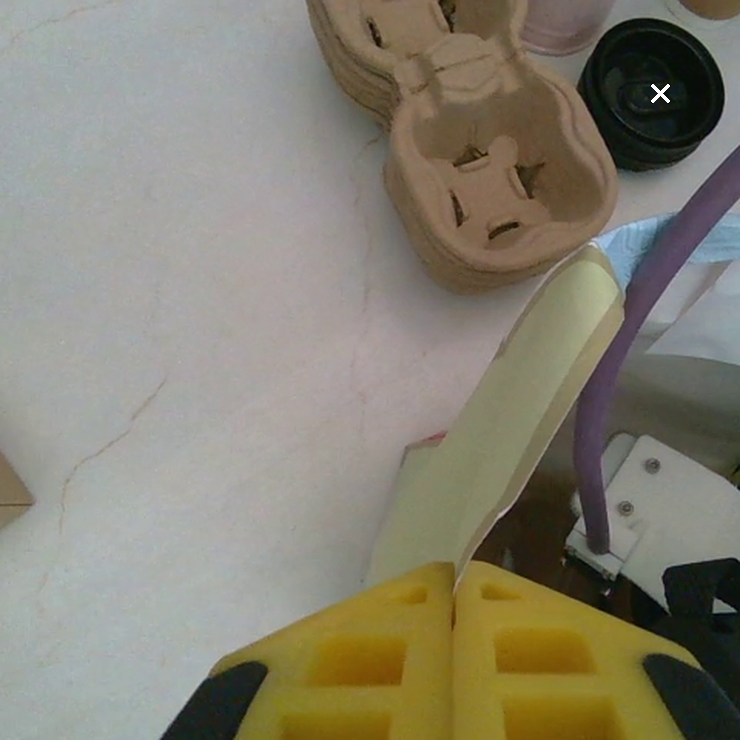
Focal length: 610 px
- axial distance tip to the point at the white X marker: 14.3 inches
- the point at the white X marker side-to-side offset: Right by 5.4 inches
